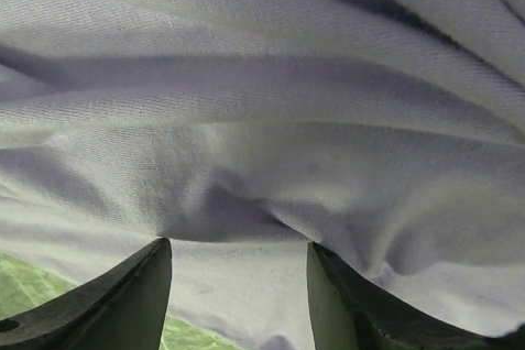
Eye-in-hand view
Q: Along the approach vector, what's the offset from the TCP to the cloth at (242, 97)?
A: 0.009 m
